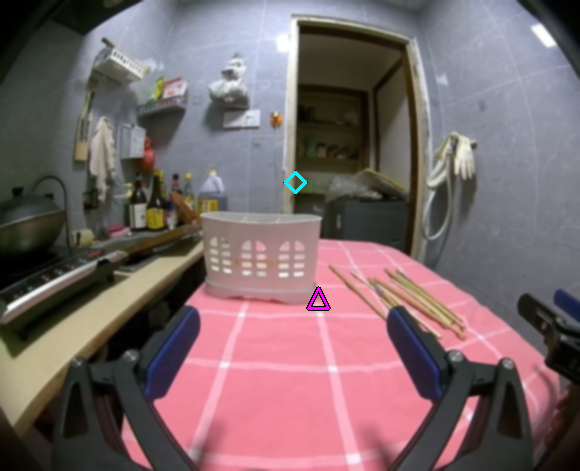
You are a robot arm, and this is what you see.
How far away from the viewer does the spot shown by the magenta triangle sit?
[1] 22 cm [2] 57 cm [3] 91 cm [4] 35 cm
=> 4
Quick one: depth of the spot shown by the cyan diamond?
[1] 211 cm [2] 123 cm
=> 1
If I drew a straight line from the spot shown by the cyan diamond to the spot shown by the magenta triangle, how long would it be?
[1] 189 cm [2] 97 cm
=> 1
